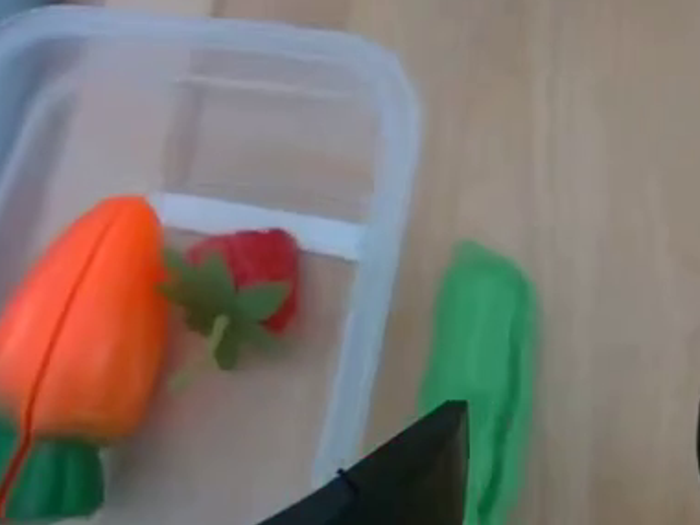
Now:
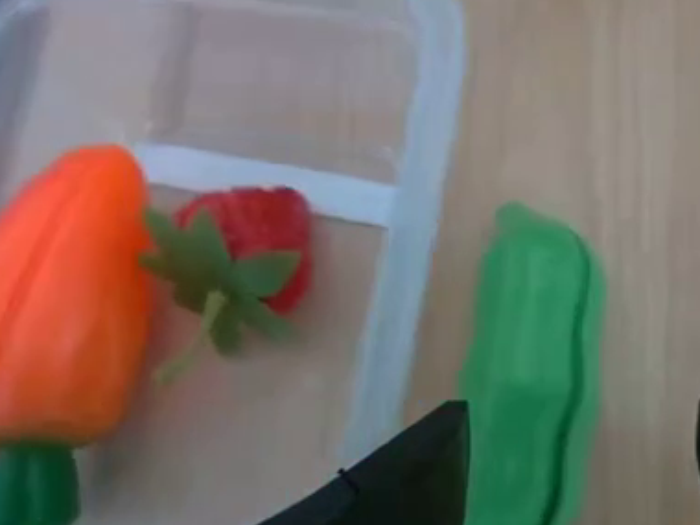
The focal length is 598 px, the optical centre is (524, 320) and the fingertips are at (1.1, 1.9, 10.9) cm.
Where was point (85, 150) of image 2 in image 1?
[115, 199]
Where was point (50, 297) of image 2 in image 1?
[86, 319]
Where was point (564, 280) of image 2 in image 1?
[505, 302]
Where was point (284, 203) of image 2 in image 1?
[278, 242]
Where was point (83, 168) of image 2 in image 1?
[114, 214]
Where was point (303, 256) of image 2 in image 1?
[293, 286]
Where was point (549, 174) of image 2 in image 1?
[495, 213]
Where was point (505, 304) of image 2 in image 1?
[454, 323]
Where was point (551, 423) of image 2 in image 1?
[492, 420]
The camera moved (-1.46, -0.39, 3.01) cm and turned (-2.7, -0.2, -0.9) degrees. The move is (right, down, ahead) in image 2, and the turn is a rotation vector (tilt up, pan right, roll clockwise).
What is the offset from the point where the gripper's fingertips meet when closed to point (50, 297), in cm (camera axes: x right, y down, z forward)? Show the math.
In image 1: (86, 319)
Lens distortion: small
Without the rotation = (86, 319) rotated by (2.7, 0.2, 0.9) degrees = (89, 284)
Parallax in x = 89 − 50 = 39 px
Pixels from centre = 89 − 524 = -435 px
Depth = (focal length × move right − pixels from centre × move ahead) ÷ parallax = (598 × (-1.46) − (-435) × 3.01) ÷ 39 = (-873.08 − (-1309.35)) ÷ 39 = 436.27 ÷ 39 = 11.2 cm
Right of the camera = (x − centre x) × depth ÷ focal length = (50 − 524) × 11.2 ÷ 598 = -8.9 cm
Down from the camera = (y − centre y) × depth ÷ focal length = (297 − 320) × 11.2 ÷ 598 = -0.4 cm
Offset = (right, down, depth) − fingertips = (-8.9, -0.4, 11.2) − (1.1, 1.9, 10.9) = (-10.0, -2.3, 0.3) cm
If I closed now, would that point be between the fingertips? no
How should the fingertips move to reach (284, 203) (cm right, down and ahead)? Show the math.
In image 1: (278, 242)
Lens distortion: small
Without the rotation = (278, 242) rotated by (2.7, 0.2, 0.9) degrees = (280, 209)
Parallax in y = 209 − 203 = 6 px, too small to triangulate
Estimated depth ≈ 13.8 cm
Right of the camera = (x − centre x) × depth ÷ focal length = (284 − 524) × 13.8 ÷ 598 = -5.5 cm
Down from the camera = (y − centre y) × depth ÷ focal length = (203 − 320) × 13.8 ÷ 598 = -2.7 cm
Offset = (right, down, depth) − fingertips = (-5.5, -2.7, 13.8) − (1.1, 1.9, 10.9) = (-6.6, -4.6, 2.9) cm
If I closed now, would that point be between the fingertips? no
